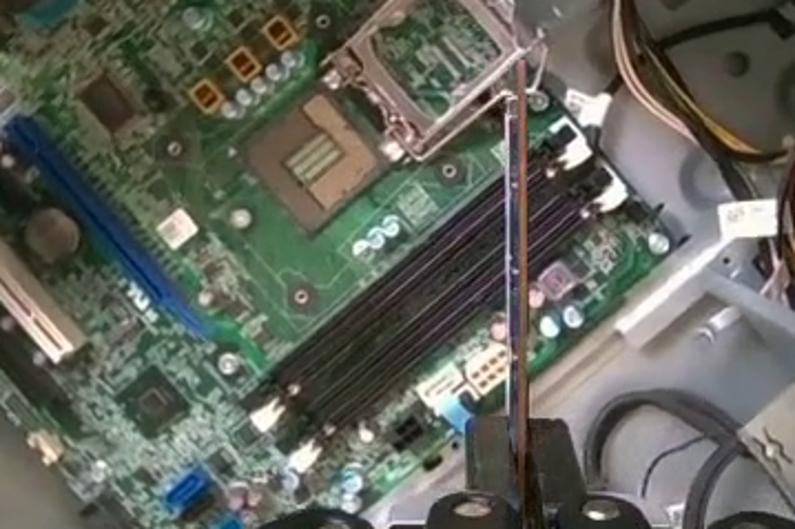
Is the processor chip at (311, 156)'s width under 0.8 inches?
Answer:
Nope
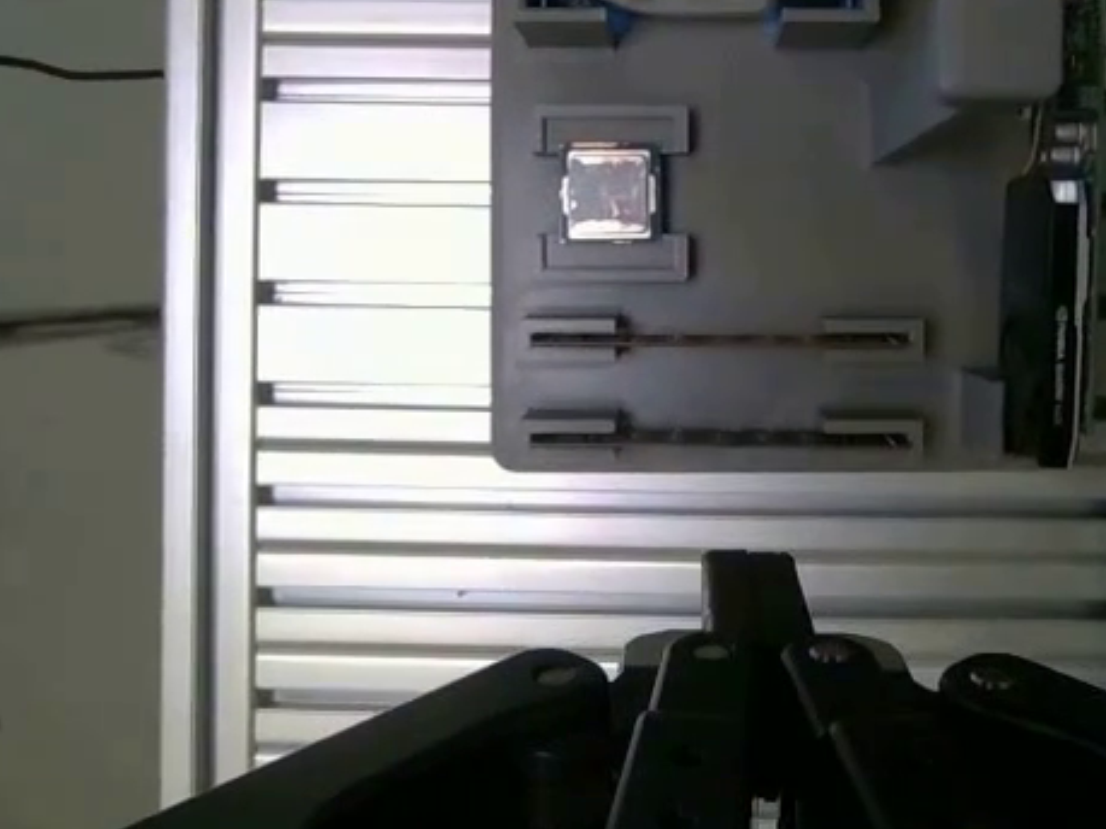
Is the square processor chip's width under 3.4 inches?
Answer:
Yep
